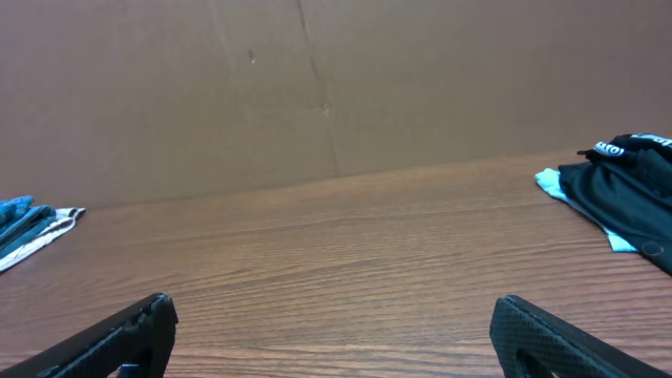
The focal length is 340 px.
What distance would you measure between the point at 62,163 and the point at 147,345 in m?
0.843

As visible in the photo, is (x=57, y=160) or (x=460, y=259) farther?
(x=57, y=160)

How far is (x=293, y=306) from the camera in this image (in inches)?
14.41

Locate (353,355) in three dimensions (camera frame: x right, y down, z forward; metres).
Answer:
(0.018, 0.146, 0.296)

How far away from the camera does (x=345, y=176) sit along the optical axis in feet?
2.122

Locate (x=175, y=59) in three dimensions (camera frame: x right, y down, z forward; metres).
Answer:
(-0.273, -0.223, 0.589)

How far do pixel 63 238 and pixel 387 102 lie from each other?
676 millimetres

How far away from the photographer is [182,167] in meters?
0.690

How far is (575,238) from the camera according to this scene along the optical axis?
36.7cm

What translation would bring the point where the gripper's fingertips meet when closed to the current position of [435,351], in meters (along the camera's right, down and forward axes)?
(0.086, 0.102, 0.188)

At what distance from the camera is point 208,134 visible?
64.9cm

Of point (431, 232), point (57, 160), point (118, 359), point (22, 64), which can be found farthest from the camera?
point (57, 160)

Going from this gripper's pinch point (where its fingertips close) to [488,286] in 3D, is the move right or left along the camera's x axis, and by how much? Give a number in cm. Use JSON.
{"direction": "right", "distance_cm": 15.4}

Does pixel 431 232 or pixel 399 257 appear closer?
pixel 399 257

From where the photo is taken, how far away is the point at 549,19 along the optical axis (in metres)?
0.493

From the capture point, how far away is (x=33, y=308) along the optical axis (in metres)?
0.467

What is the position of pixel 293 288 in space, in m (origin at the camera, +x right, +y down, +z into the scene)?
(-0.046, 0.116, 0.393)

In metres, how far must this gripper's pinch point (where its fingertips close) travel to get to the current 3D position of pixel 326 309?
0.274

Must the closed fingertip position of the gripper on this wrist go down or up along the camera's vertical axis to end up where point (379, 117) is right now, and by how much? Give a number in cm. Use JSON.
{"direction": "up", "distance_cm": 15.7}

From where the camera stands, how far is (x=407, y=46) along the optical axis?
1.756ft

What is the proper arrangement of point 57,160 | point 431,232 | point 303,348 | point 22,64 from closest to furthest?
point 303,348 → point 431,232 → point 22,64 → point 57,160

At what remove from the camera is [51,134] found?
0.695m

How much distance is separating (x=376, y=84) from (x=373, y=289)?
1.143 feet

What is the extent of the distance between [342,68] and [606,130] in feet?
1.453

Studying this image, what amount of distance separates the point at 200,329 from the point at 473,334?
27.4cm

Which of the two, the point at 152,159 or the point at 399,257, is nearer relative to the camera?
the point at 399,257

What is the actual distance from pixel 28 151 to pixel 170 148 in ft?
1.097
